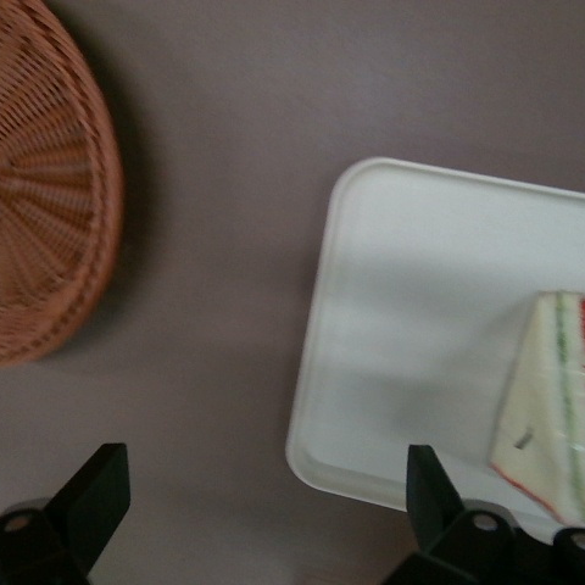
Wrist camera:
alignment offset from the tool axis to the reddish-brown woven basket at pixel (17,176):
207 mm left, then 112 mm up
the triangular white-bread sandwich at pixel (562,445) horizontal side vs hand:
Right
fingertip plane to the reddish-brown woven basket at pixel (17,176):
217 mm
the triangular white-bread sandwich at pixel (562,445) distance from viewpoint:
274 mm
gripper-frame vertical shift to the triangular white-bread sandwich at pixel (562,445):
51 mm down
